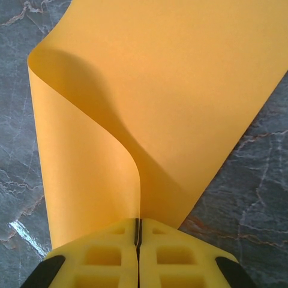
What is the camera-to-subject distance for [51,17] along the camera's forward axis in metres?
0.112

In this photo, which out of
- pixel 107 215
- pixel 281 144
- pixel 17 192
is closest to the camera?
pixel 281 144

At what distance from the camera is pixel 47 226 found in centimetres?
11.4

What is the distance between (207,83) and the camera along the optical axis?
0.083 meters

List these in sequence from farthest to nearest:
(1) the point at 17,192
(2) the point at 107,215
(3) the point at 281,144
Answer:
(1) the point at 17,192 → (2) the point at 107,215 → (3) the point at 281,144

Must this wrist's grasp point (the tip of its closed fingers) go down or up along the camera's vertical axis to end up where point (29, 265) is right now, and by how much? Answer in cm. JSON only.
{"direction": "down", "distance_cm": 2.8}

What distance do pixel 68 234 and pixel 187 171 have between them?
0.060m

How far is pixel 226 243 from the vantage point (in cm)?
8.3

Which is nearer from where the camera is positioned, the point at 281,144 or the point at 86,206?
the point at 281,144

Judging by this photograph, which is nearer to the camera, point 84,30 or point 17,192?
point 84,30

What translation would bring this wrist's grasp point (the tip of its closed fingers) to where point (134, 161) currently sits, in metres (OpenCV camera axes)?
(-0.003, -0.028, 0.000)

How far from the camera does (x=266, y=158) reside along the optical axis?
7.8 cm

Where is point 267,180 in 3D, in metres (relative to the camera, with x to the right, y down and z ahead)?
(0.041, 0.012, 0.078)

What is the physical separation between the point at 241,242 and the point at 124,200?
0.045 metres

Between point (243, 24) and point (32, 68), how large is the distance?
0.089m

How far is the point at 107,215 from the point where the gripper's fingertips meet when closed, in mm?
15

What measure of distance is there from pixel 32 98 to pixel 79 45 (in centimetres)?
3.4

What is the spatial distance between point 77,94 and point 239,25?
6.8 centimetres

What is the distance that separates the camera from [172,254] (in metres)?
0.070

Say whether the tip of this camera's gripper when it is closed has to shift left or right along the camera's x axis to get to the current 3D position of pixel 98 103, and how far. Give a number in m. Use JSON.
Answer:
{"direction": "left", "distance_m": 0.018}

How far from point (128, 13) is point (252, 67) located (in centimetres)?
5.3

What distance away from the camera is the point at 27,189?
0.119 m

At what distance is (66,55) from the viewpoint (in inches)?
4.07

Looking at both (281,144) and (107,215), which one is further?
(107,215)

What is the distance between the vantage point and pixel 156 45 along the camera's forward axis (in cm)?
9.0

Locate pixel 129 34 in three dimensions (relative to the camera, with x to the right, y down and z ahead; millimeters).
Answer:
(-6, -44, 94)

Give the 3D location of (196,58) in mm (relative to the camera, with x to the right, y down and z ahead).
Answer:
(19, -31, 84)
